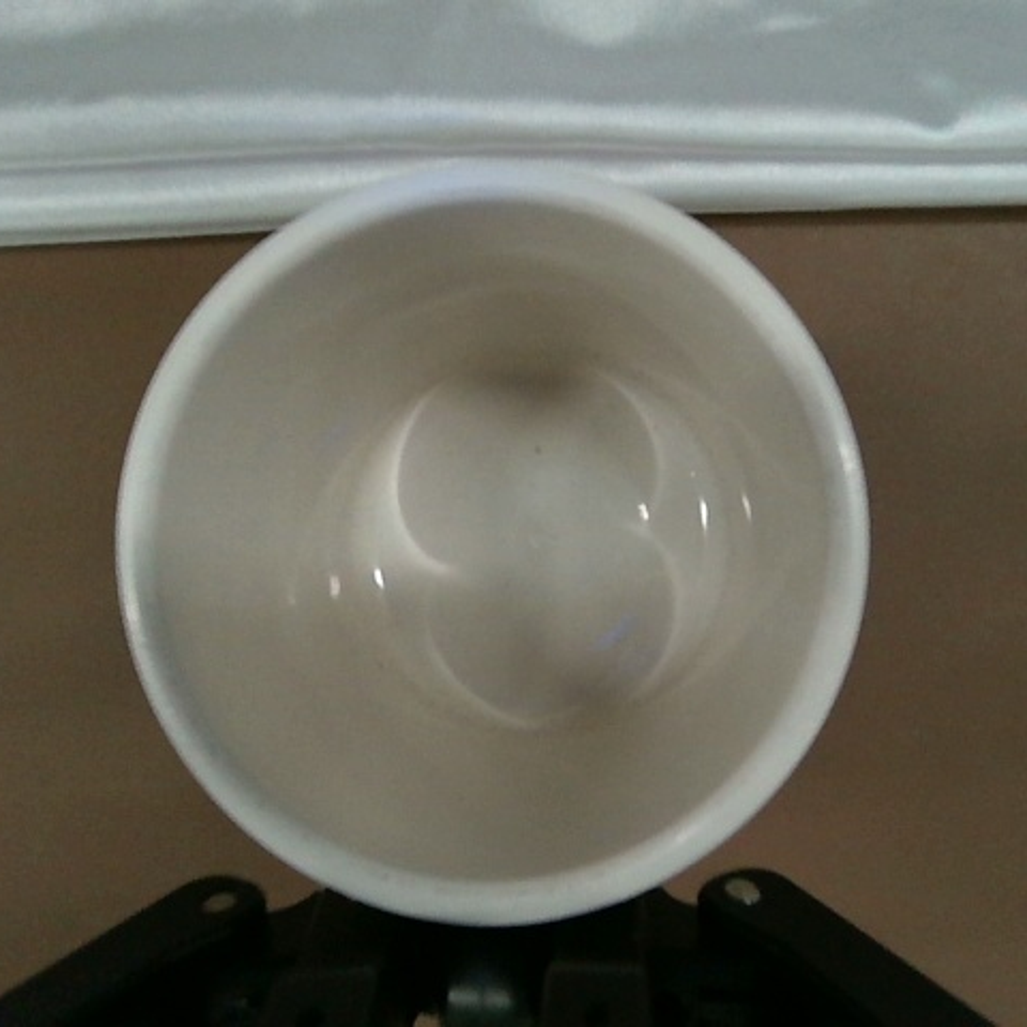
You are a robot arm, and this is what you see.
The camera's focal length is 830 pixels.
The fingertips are 9 centimetres off the table.
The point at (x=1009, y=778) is 0 centimetres above the table.
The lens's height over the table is 25 centimetres.
